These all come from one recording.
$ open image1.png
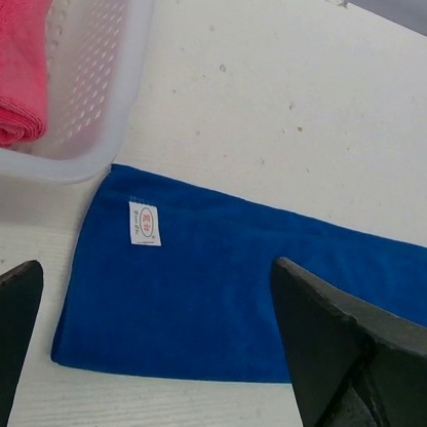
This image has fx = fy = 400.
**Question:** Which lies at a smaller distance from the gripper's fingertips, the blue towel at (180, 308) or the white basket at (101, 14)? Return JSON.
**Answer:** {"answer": "blue towel"}

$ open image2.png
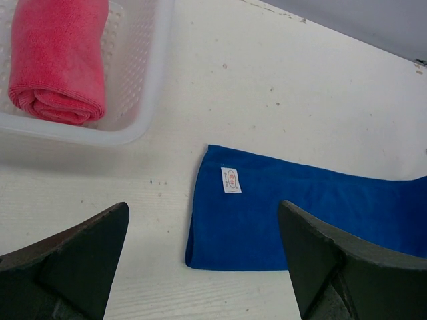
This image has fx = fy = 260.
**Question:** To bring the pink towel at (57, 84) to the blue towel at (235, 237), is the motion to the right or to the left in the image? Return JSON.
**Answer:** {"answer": "right"}

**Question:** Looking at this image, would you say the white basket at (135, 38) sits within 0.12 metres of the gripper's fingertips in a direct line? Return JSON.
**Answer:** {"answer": false}

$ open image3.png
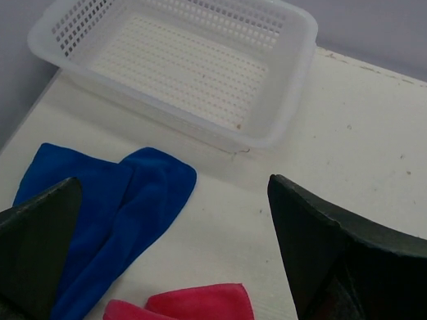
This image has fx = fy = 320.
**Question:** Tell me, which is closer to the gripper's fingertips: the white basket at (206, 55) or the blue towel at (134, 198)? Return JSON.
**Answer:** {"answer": "blue towel"}

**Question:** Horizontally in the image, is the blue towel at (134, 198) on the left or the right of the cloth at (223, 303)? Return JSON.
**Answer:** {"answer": "left"}

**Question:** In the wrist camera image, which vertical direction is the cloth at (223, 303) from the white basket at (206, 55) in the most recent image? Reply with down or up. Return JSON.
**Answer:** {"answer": "down"}

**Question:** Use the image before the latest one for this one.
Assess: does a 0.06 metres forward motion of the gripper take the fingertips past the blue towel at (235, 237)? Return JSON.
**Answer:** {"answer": false}

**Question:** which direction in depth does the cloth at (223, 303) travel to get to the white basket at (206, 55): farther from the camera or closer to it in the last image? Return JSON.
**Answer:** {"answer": "farther"}

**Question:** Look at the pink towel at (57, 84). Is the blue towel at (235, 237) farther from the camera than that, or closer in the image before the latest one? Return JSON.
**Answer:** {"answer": "farther"}

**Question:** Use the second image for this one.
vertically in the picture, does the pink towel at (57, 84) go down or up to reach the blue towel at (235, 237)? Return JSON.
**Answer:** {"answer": "down"}

